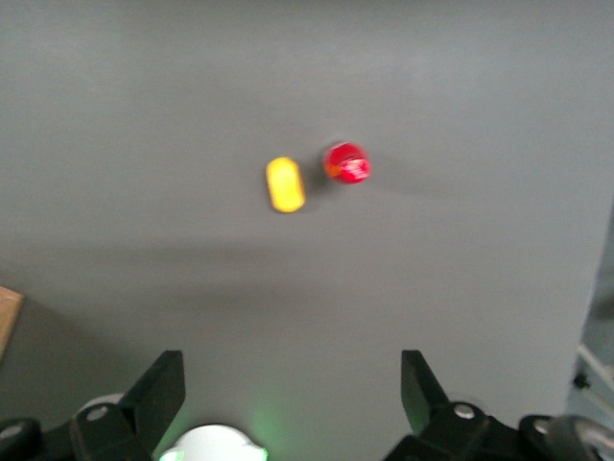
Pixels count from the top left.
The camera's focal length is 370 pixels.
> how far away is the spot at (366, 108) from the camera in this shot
~54.5cm
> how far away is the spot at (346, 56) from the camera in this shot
~52.5cm
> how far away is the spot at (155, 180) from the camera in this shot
~56.0cm
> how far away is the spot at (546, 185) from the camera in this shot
~59.1cm
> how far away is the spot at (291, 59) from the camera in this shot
~52.3cm
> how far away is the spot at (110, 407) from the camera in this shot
~10.0cm
